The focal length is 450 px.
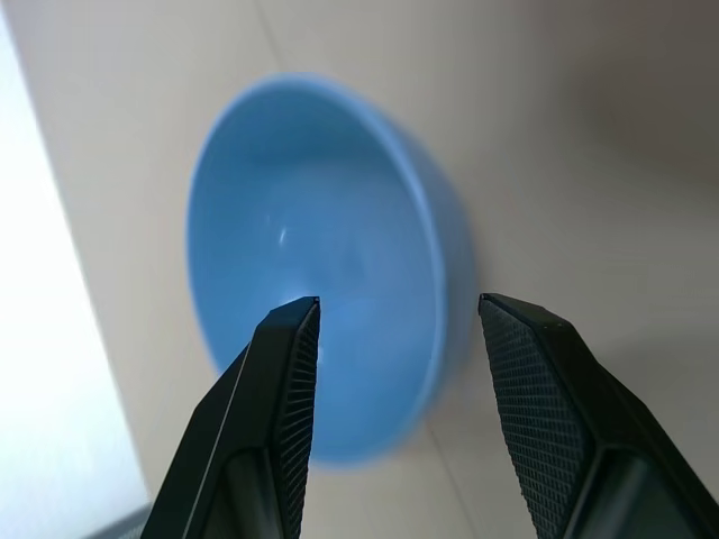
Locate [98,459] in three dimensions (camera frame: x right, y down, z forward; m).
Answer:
(-0.356, 0.256, 0.594)

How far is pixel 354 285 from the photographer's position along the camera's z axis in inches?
8.13

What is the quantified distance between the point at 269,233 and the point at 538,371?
175 millimetres

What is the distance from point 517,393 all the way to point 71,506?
2.277 feet

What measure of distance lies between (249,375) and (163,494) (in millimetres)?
19

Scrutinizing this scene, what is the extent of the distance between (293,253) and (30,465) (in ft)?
1.88

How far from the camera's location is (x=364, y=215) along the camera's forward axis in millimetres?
199

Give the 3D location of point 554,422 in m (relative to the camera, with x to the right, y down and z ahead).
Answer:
(0.029, 0.023, 0.066)

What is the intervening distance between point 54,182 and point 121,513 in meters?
0.47

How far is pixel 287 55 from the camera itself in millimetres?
230

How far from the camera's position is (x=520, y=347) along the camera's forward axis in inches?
3.14

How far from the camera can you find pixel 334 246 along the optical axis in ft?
0.70

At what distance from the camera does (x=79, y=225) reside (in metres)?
0.57

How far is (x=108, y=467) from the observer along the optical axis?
597mm

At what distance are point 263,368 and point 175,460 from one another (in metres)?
0.02

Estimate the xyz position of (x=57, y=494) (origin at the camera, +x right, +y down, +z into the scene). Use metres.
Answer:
(-0.391, 0.289, 0.565)

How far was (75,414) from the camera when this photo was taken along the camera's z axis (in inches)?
23.45

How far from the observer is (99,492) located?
586 mm
